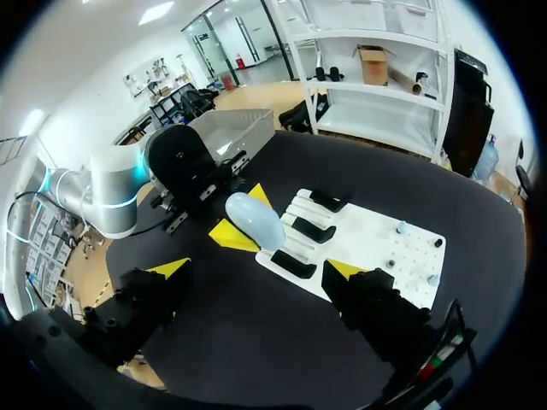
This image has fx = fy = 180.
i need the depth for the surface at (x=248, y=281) 27 centimeters
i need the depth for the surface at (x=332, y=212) 29 centimeters
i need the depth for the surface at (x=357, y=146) 37 centimeters
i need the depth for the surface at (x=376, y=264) 21 centimeters
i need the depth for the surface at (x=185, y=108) 229 centimeters
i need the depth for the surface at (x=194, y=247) 34 centimeters
